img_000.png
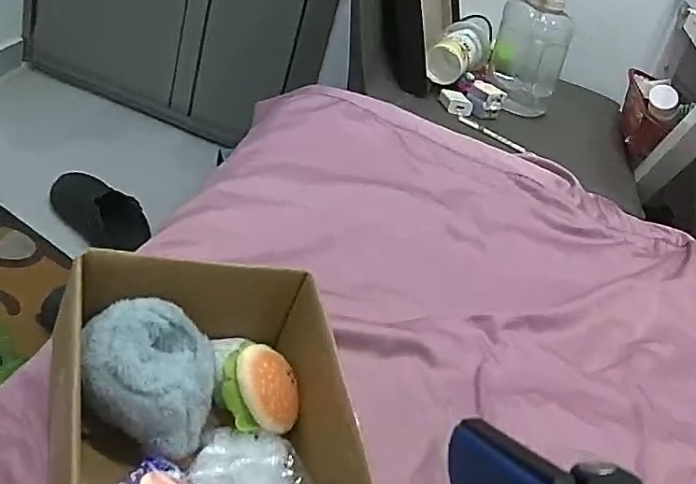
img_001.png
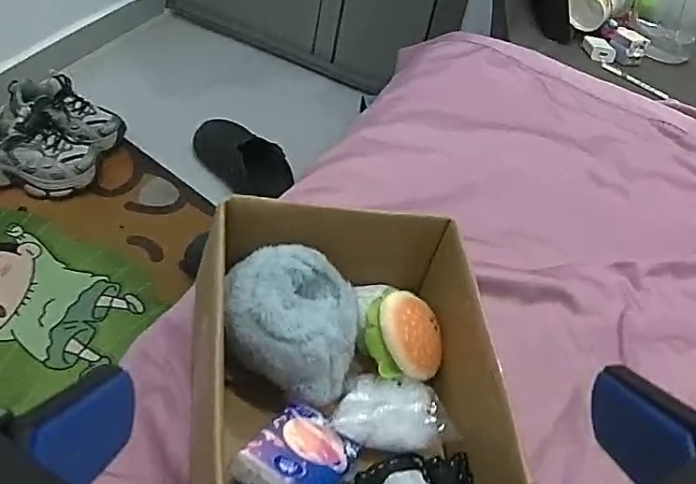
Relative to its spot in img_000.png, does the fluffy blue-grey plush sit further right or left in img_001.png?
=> right
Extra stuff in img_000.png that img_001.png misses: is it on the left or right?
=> right
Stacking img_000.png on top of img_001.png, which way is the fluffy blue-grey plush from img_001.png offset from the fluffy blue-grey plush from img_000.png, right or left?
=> right
